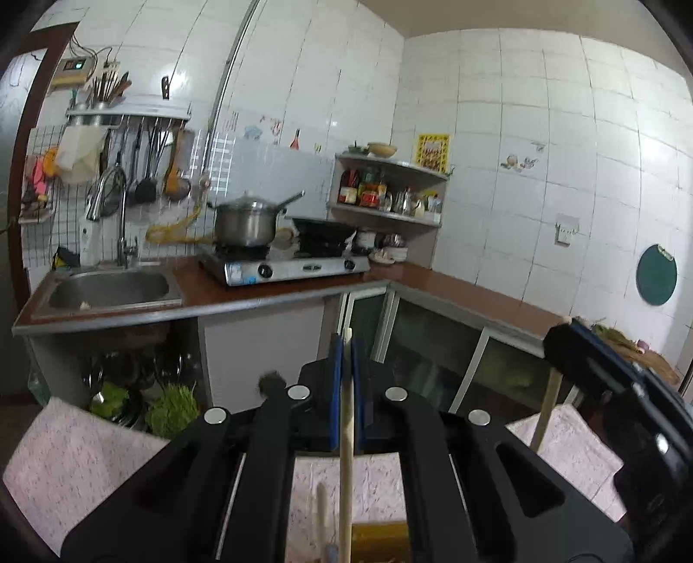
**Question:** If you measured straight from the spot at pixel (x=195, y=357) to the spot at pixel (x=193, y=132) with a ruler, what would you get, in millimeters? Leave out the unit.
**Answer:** 927

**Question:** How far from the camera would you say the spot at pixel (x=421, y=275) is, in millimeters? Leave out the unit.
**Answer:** 1511

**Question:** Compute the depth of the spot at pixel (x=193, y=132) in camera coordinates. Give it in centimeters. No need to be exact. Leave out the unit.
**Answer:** 90

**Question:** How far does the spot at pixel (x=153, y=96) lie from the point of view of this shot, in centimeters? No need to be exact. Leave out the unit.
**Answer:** 72

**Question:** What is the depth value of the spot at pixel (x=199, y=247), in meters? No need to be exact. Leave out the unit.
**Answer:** 1.04

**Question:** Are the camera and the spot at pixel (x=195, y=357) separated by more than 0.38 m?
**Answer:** Yep.

